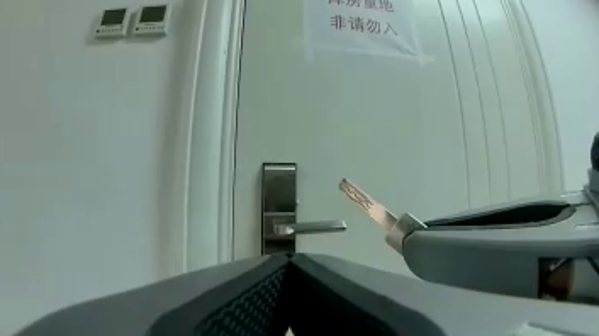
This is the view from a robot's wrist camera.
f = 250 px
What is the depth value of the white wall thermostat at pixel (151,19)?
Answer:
Roughly 21.3 in from the viewpoint.
